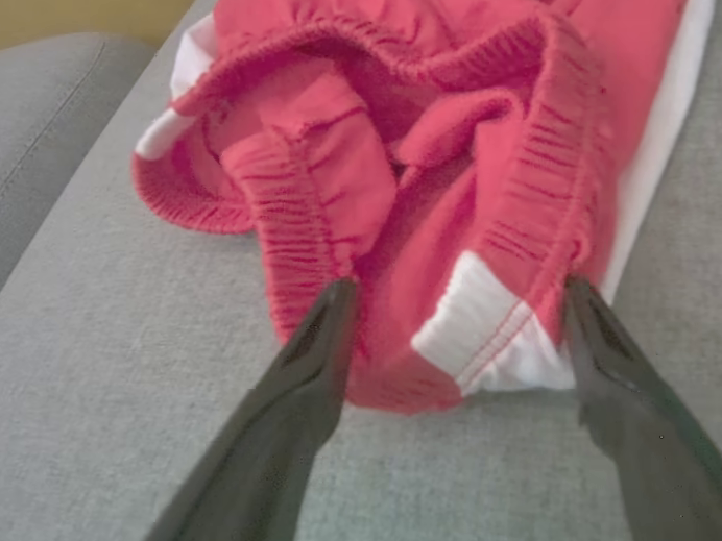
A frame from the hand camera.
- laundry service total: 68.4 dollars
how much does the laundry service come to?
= the laundry service comes to 68.4 dollars.
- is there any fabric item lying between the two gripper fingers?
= yes, there's a piece of clothing between them.
- dist the surface at column 700, row 344 to the surface at column 658, row 181, in centimetres? A rough figure will do. Leave out the unit.
= 5
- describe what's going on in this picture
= a crumpled red piece of clothing with white side panels is lying on a grey fabric surface. two dark gripper fingers reach in from the bottom, on either side of its elastic edge. a bit of yellowish background shows in the top left corner.
- How much is the distance from the gathered waistband at column 551, row 148 to the surface at column 351, row 207, in centimetres? A rough figure will do. Leave out the unit.
= 6
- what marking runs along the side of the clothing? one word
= stripe
